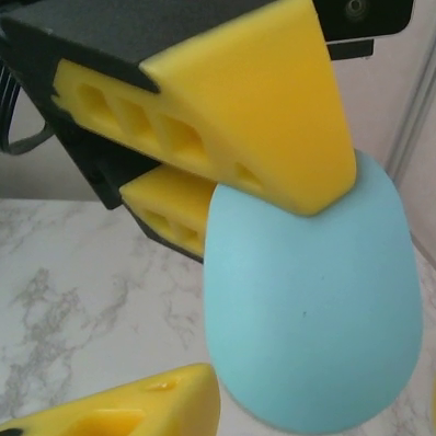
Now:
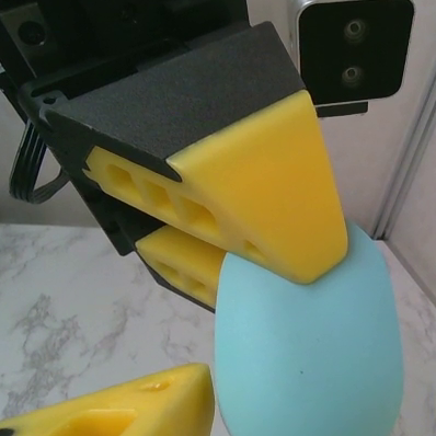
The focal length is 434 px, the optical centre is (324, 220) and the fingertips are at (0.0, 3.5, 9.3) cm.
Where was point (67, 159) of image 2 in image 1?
[33, 84]
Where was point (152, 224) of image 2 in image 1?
[138, 167]
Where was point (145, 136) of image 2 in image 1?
[115, 40]
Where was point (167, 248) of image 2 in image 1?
[154, 193]
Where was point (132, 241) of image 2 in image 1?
[117, 190]
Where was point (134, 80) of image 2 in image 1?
out of view
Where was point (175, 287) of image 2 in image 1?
[166, 239]
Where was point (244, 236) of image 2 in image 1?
[236, 157]
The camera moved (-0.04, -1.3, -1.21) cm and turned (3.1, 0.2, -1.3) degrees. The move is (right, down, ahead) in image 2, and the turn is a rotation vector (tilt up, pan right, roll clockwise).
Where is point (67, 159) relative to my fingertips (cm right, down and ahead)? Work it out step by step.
Match in image 1: (33, 84)
Lens distortion: small
Without the rotation = (33, 84) rotated by (-3.1, -0.2, 1.3) degrees = (38, 103)
Disparity in y = 103 - 159 = -56 px
Pixels from centre = 103 - 220 = -117 px
Depth = (focal length * move down - pixels from centre * move ahead) / disparity = (434 * (-1.3) - (-117) * (-1.21)) / (-56) = (-564.2 - 141.57) / (-56) = -705.77 / (-56) = 12.6 cm
Right of the camera = (x - centre x) * depth / focal length = (67 - 324) * 12.6 / 434 = -7.5 cm
Down from the camera = (y - centre y) * depth / focal length = (159 - 220) * 12.6 / 434 = -1.8 cm
From the fingertips = (right, down, depth) - fingertips = (-7.5, -1.8, 12.6) - (0.0, 3.5, 9.3) = (-7.5, -5.3, 3.3) cm
Would the fingertips close on that exact spot? no
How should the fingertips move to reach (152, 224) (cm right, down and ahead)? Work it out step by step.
Match in image 1: (138, 167)
Lens distortion: small
Without the rotation = (138, 167) rotated by (-3.1, -0.2, 1.3) degrees = (138, 186)
Disparity in y = 186 - 224 = -38 px
Pixels from centre = 186 - 220 = -34 px
Depth = (focal length * move down - pixels from centre * move ahead) / disparity = (434 * (-1.3) - (-34) * (-1.21)) / (-38) = (-564.2 - 41.14) / (-38) = -605.34 / (-38) = 15.9 cm
Right of the camera = (x - centre x) * depth / focal length = (152 - 324) * 15.9 / 434 = -6.3 cm
Down from the camera = (y - centre y) * depth / focal length = (224 - 220) * 15.9 / 434 = 0.1 cm
From the fingertips = (right, down, depth) - fingertips = (-6.3, 0.1, 15.9) - (0.0, 3.5, 9.3) = (-6.3, -3.4, 6.6) cm
Would the fingertips close on that exact spot? no
